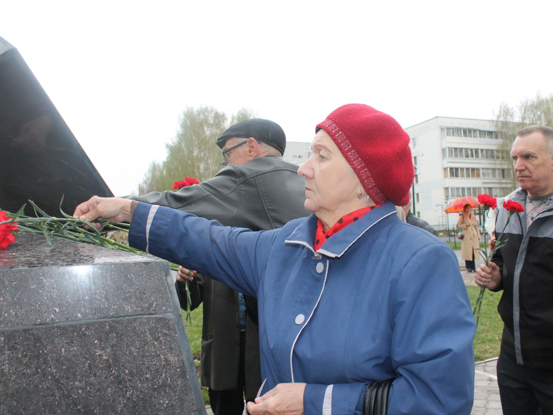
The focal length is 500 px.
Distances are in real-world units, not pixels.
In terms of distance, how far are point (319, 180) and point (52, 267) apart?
0.93 metres

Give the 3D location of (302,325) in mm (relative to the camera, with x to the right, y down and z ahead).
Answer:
(84, 387, 1625)

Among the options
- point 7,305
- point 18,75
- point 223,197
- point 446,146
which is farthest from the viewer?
point 446,146

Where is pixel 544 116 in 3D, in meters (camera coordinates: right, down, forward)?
(22.82, -7.75, 41.97)

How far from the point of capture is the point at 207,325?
3.52 m

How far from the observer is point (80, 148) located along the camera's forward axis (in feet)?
6.99

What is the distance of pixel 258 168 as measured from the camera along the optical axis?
268 centimetres

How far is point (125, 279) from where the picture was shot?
1.45 m

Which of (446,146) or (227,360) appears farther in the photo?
(446,146)

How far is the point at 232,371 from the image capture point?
326 cm

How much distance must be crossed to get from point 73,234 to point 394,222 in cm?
127

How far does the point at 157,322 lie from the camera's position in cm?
142

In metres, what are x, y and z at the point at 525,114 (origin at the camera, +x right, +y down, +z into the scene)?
(23.11, -8.60, 45.62)

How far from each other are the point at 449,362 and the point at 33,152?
5.75 feet

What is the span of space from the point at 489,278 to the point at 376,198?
5.91 feet

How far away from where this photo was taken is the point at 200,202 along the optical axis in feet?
7.94

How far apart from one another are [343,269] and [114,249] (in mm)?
846

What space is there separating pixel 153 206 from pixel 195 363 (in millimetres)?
4226

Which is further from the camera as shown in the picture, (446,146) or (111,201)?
(446,146)

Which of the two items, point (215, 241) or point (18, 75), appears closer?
point (18, 75)

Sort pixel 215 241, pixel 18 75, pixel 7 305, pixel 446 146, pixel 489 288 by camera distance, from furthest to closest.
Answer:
pixel 446 146, pixel 489 288, pixel 215 241, pixel 18 75, pixel 7 305

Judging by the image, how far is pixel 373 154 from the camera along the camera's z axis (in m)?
1.72

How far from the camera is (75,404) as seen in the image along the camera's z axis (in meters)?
1.32
